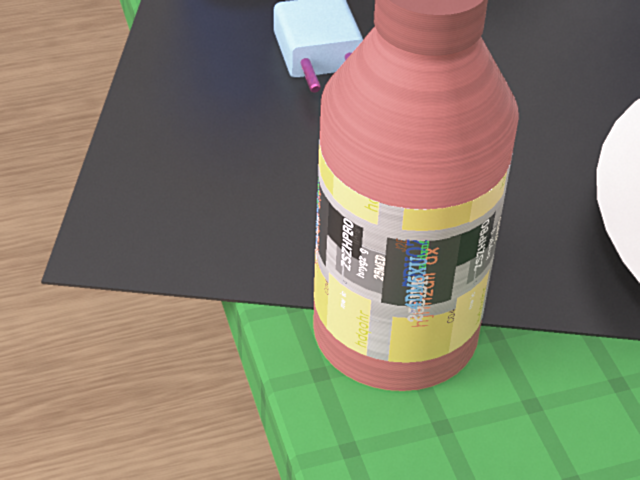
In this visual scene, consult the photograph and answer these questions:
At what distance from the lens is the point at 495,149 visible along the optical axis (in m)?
0.347

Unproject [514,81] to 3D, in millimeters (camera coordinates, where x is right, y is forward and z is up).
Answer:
(83, 528, 67)

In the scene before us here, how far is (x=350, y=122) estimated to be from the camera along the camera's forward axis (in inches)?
13.64

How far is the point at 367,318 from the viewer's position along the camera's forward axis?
0.389m

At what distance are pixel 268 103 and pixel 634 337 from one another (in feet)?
0.587

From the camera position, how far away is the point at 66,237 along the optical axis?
1.495ft

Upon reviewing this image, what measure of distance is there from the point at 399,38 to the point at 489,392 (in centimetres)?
13.8

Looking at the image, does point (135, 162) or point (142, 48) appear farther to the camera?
point (142, 48)

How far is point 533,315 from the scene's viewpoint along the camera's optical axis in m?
0.435

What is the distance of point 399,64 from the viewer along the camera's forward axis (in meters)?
0.335

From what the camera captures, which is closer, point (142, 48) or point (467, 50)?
point (467, 50)

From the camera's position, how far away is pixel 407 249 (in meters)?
0.363

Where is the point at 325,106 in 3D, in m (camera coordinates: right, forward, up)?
(0.002, 0.357, 0.038)

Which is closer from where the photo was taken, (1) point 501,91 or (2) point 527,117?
(1) point 501,91

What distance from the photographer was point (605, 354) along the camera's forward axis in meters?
0.425

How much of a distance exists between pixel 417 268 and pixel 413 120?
5.1 centimetres

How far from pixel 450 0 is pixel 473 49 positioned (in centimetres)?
1.9
